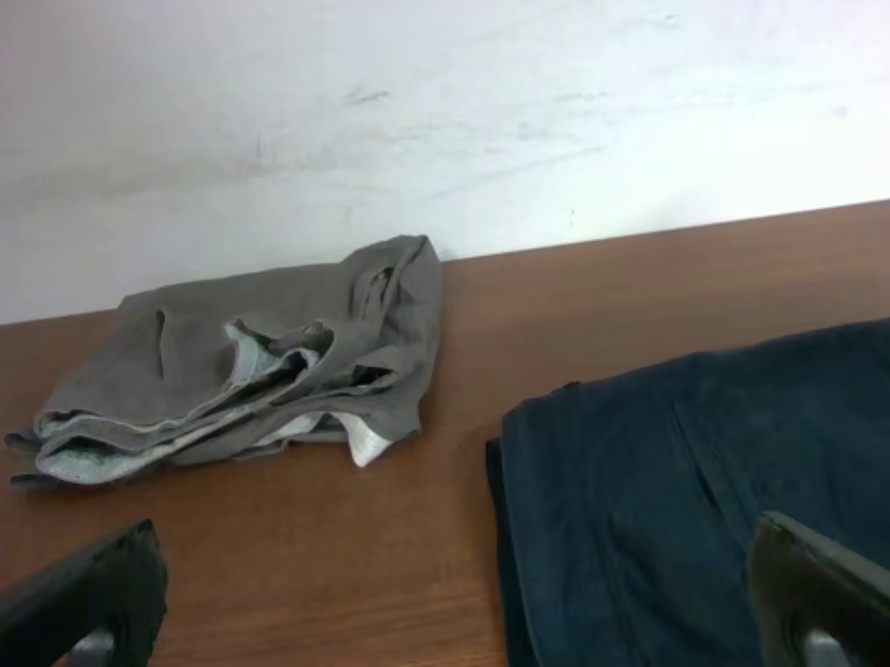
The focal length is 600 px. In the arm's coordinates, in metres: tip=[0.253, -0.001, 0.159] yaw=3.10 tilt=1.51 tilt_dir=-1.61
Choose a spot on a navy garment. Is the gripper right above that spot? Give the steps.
Navy garment: pixel (859, 427)
Spot straight below the gripper: below the image
Error right in the image: about 0.200 m
Error up in the image: about 0.189 m
Image right, in the arm's axes = (cos(yaw), sin(yaw)) = (cos(3.10), sin(3.10)) = (-0.999, 0.042)
Image up, in the arm's axes = (-sin(yaw), cos(yaw)) = (-0.042, -0.999)
Move = error right * image right + error up * image up = 0.200 * (-0.999, 0.042) + 0.189 * (-0.042, -0.999) = (-0.208, -0.180) m
Target = tip + move = (0.253, -0.001) + (-0.208, -0.180) = (0.045, -0.181) m
Distance to move = sqrt((-0.208)^2 + (-0.180)^2) = 0.275 m
Lined up (within 0.02 m)? 0.275 >= 0.02, so no
